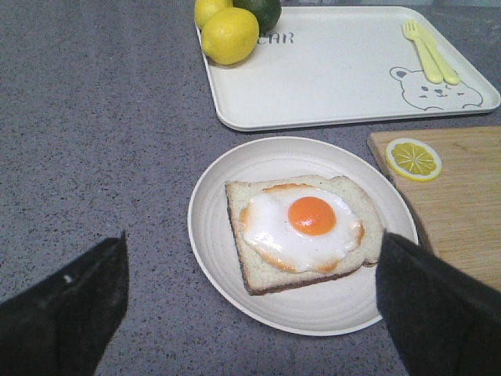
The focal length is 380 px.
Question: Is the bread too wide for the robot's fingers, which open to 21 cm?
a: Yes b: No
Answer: b

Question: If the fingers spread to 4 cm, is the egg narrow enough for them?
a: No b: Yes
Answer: a

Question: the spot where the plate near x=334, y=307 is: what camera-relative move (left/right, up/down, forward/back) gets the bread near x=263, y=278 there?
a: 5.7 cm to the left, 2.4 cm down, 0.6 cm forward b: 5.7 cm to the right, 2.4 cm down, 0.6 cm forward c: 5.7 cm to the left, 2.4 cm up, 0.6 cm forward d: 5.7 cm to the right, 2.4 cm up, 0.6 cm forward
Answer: b

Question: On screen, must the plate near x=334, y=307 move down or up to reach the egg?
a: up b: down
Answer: a

